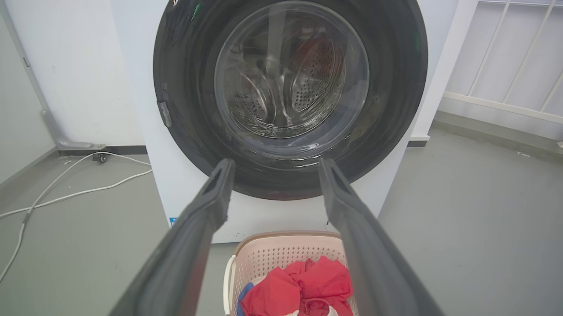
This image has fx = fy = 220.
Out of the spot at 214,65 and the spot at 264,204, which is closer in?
spot at 214,65

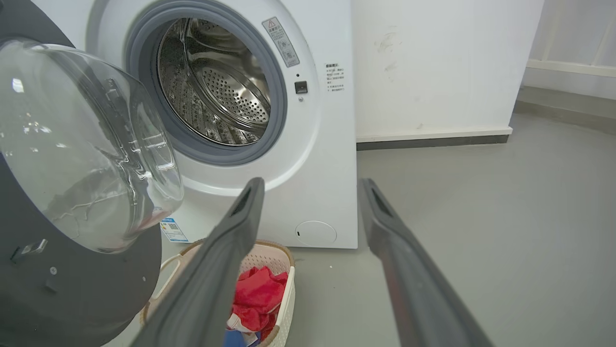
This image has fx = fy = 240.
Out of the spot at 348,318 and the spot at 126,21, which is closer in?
spot at 126,21

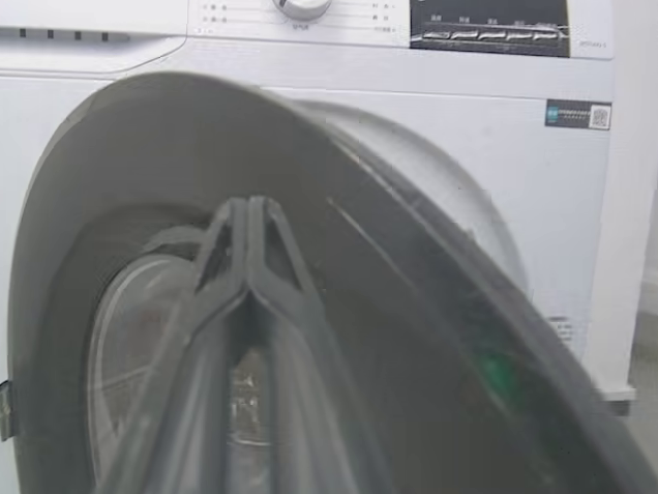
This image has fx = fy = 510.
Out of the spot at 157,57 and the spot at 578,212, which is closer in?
spot at 157,57

